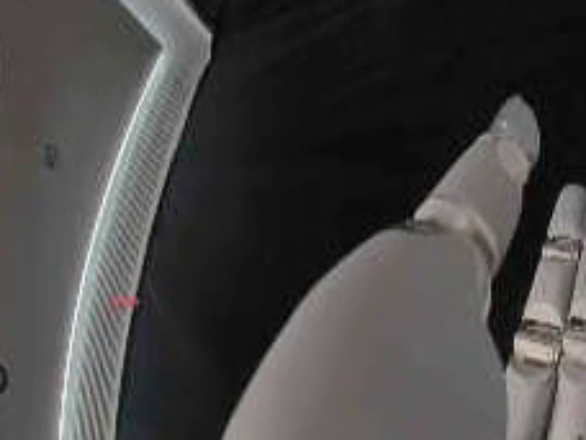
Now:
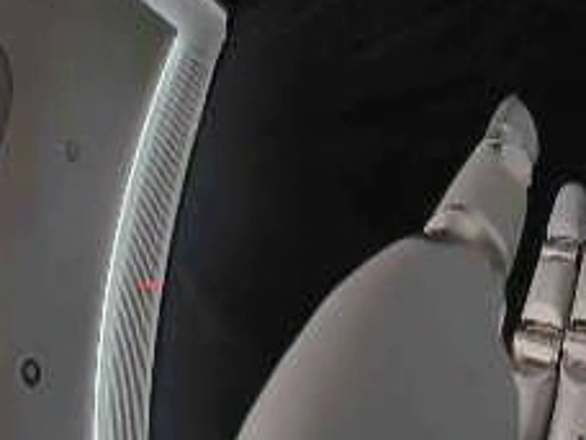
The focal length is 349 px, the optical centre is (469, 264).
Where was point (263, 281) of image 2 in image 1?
[238, 305]
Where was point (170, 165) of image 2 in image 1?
[147, 183]
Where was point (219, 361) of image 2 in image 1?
[191, 383]
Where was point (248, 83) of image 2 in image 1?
[229, 107]
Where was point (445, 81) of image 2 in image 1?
[424, 119]
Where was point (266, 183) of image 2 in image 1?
[244, 208]
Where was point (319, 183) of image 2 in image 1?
[298, 212]
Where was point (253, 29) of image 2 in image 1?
[237, 54]
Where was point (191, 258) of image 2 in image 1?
[165, 278]
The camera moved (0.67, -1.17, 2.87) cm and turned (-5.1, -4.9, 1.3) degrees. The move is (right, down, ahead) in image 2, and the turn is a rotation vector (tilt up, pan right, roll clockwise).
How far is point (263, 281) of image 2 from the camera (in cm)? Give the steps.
Same point in image 1: (238, 305)
Lens distortion: too large to triangulate
Depth by eye ≈ 84.6 cm
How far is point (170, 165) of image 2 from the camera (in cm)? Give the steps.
Same point in image 1: (147, 183)
Lens distortion: too large to triangulate
Depth by eye ≈ 116.0 cm
